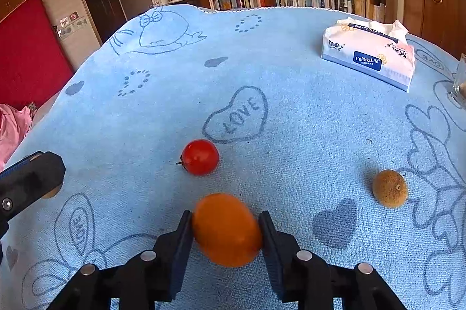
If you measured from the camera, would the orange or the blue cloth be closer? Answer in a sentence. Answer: Between the orange and the blue cloth, the one closer to the camera is the orange.
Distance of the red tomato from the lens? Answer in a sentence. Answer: From the look of it, the red tomato is 147mm from the camera.
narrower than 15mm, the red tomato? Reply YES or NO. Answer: NO
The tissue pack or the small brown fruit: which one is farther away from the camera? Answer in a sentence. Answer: Of the tissue pack and the small brown fruit, the one with the larger depth is the tissue pack.
